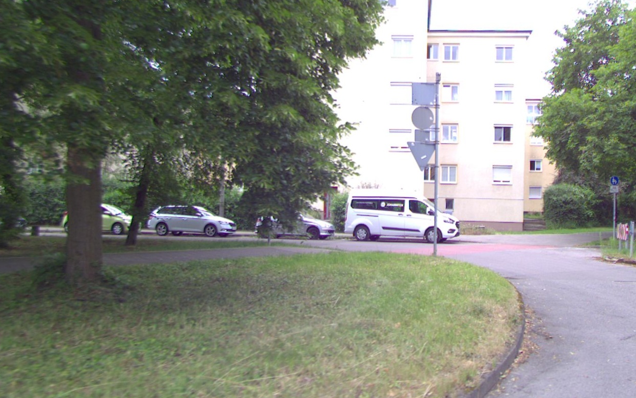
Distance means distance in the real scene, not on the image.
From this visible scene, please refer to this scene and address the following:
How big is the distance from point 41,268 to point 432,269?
6672mm

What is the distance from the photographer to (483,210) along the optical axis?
35.6 m

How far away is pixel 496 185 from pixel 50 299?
107 feet

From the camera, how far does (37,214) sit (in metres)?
30.9

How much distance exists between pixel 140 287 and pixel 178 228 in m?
17.4

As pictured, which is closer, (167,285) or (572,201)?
(167,285)

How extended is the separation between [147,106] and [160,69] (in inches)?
18.2

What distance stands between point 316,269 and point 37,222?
85.4 ft

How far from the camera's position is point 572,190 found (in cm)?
3600

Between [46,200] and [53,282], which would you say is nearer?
[53,282]

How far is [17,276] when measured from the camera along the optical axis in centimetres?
933

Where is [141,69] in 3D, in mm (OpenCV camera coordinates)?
(-1873, -1344, 5744)

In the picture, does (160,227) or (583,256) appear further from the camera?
(160,227)

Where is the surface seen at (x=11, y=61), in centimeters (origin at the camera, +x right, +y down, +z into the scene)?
(-262, -114, 476)

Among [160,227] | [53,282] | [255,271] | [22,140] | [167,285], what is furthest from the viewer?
[160,227]

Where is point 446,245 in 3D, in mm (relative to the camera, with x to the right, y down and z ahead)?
(4974, 1730, 19096)

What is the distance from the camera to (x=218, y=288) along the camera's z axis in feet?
28.0

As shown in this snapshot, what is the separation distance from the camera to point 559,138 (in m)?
20.7

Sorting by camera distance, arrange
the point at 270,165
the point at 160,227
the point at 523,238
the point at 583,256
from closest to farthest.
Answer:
the point at 270,165
the point at 583,256
the point at 523,238
the point at 160,227

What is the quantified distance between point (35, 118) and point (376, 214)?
18.2m

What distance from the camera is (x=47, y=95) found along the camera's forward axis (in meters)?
5.10

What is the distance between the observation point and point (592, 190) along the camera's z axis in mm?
37160

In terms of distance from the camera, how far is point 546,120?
66.9 ft
